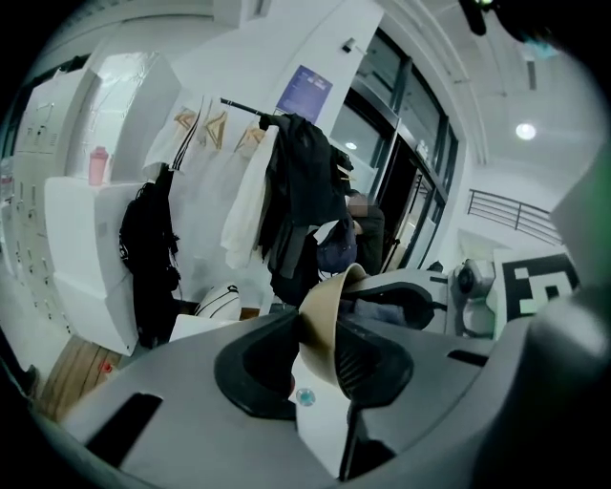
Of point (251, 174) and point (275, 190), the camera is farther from point (275, 190).
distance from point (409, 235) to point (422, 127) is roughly 195 centimeters
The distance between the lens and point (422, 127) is 164 centimeters.
